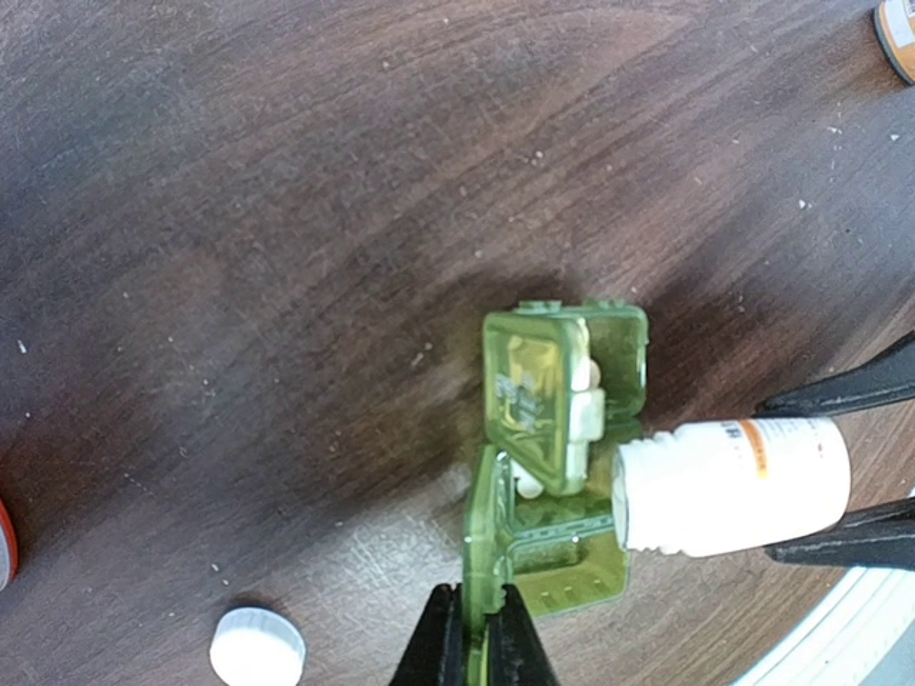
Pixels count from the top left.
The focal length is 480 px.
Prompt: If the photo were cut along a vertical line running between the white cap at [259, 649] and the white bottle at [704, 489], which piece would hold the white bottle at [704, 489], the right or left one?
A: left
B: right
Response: B

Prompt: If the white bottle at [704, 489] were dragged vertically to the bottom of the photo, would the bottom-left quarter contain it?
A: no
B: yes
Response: A

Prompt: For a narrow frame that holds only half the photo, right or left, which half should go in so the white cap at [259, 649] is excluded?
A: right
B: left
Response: A

